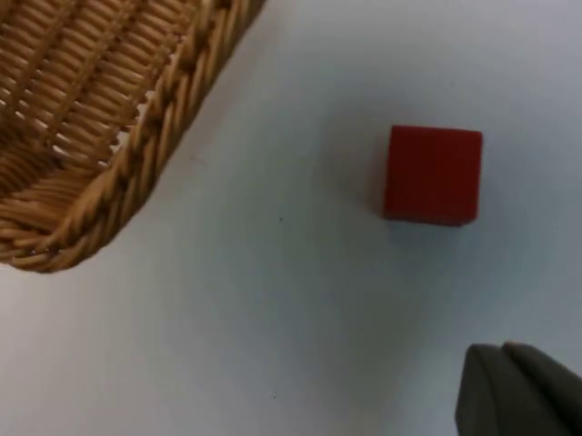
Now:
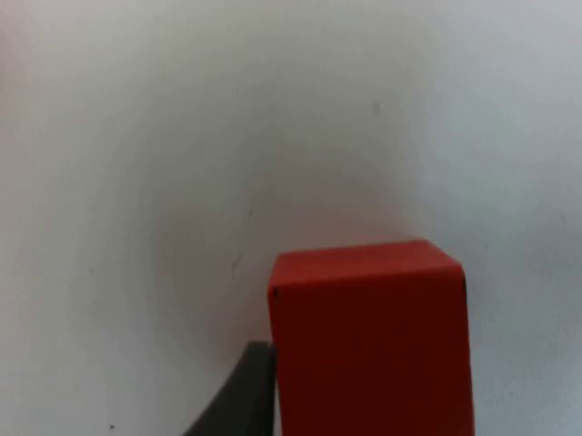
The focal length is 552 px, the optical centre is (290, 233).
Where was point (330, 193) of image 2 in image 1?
[421, 113]
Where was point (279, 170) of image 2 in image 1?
[397, 97]
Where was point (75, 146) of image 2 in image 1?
[297, 68]
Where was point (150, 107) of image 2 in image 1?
[338, 55]
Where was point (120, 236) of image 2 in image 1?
[307, 116]
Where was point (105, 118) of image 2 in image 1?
[315, 57]
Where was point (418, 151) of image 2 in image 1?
[471, 99]
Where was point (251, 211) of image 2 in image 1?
[377, 115]
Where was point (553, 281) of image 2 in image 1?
[532, 179]
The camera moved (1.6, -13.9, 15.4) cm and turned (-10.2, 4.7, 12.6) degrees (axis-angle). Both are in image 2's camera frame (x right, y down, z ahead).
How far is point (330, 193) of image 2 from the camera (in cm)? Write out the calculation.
Match in image 1: (421, 113)
Lens distortion: small
With the camera's turn undone = (421, 113) rotated by (10.2, -4.7, -12.6) degrees = (339, -15)
Disparity in y = -15 − 193 = -208 px
Pixels from centre = -15 − 233 = -248 px
Depth = (focal length × move down − pixels from centre × move ahead) / disparity = (552 × (-13.9) − (-248) × 15.4) / (-208) = (-7672.8 − (-3819.2)) / (-208) = -3853.6 / (-208) = 18.5 cm
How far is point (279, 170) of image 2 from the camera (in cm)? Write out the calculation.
Match in image 1: (397, 97)
Lens distortion: small
With the camera's turn undone = (397, 97) rotated by (10.2, -4.7, -12.6) degrees = (311, -27)
Disparity in y = -27 − 170 = -197 px
Pixels from centre = -27 − 233 = -260 px
Depth = (focal length × move down − pixels from centre × move ahead) / disparity = (552 × (-13.9) − (-260) × 15.4) / (-197) = (-7672.8 − (-4004)) / (-197) = -3668.8 / (-197) = 18.6 cm
